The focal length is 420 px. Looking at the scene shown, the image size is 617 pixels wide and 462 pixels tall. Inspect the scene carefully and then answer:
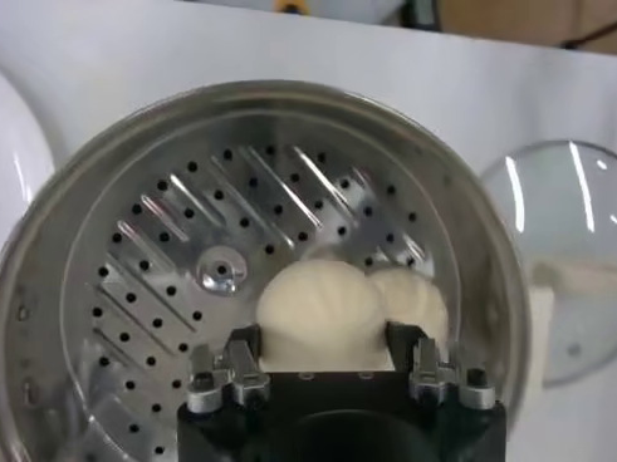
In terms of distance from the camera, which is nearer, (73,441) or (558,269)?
(73,441)

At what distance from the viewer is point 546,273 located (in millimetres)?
441

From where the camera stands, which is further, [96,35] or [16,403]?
[96,35]

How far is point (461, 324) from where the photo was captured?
0.299m

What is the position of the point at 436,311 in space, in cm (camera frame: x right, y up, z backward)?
(8.5, -5.4, -27.3)

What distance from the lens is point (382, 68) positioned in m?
0.424

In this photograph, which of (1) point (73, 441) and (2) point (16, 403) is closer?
(2) point (16, 403)

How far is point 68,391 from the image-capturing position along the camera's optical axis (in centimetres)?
27.3

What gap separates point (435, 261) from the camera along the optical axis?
0.300 metres

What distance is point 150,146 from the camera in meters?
0.259

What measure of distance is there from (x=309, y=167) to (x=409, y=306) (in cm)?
11.4

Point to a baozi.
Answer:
[321, 310]

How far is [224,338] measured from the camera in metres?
0.289

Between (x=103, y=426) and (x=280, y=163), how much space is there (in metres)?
0.222

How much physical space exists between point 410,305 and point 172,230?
0.166 meters

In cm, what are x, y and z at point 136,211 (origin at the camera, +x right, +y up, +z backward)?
(-11.3, 1.3, -27.0)

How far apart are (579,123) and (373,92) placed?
0.236 metres

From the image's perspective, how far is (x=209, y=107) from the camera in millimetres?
216
